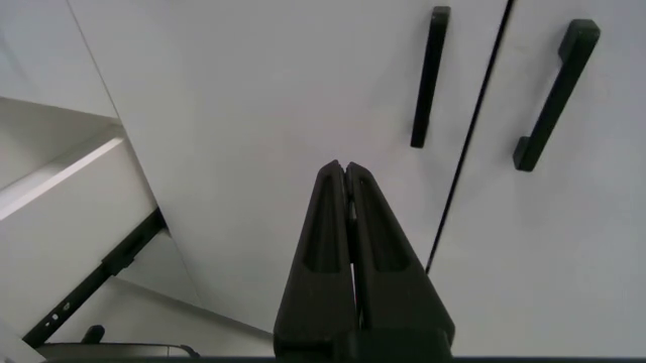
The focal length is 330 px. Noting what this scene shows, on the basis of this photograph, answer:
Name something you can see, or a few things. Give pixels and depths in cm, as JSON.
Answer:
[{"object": "cabinet door", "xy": [252, 120], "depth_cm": 31.9}]

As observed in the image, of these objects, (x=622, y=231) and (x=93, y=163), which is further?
(x=93, y=163)

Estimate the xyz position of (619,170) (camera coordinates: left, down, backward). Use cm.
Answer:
(-20.8, -1.1, -23.4)

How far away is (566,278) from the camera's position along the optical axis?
0.991ft

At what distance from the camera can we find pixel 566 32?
7.61 inches

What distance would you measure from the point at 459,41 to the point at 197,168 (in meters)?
0.307

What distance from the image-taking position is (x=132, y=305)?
29.79 inches

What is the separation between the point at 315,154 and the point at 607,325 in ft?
1.051

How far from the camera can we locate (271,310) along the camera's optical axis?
0.546 metres

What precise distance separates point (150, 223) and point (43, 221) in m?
0.142

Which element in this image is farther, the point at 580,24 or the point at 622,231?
the point at 622,231

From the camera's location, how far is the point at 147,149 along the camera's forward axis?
1.342 feet

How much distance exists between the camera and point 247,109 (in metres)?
0.313

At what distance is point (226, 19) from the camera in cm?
26.5

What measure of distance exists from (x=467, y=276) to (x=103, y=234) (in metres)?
0.446

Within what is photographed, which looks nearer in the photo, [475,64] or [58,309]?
[475,64]

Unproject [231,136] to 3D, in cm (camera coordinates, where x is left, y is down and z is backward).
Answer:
(9.5, -5.0, -34.2)

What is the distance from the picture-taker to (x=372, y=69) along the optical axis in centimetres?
24.7
